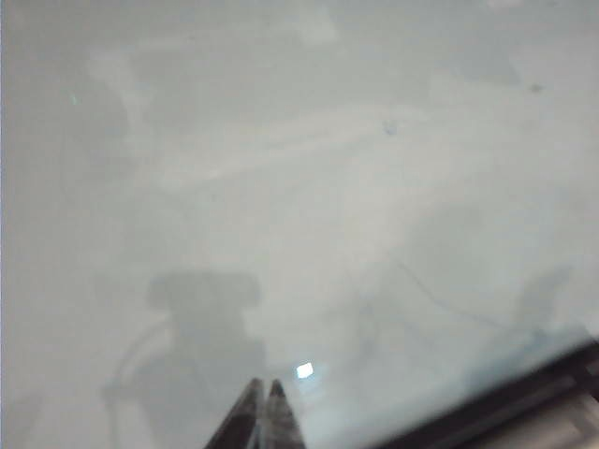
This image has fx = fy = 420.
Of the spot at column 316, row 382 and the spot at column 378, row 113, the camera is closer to the spot at column 378, row 113.
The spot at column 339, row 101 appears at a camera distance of 31.8 cm.
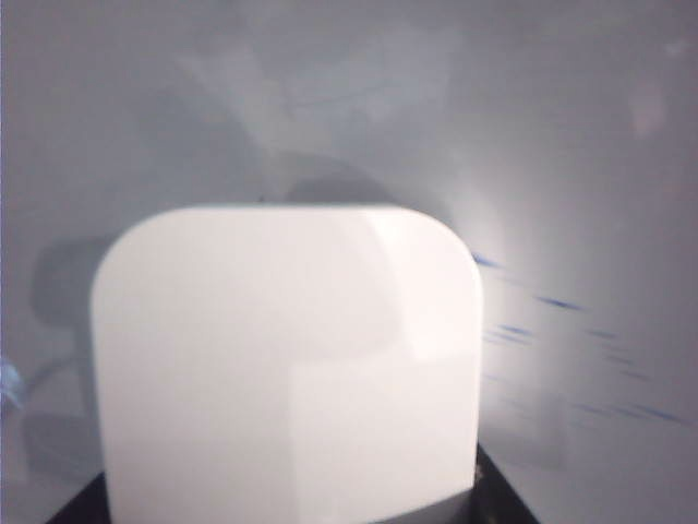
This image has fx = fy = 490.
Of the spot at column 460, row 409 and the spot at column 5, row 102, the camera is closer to the spot at column 460, row 409.
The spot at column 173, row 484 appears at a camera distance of 7.8 cm.
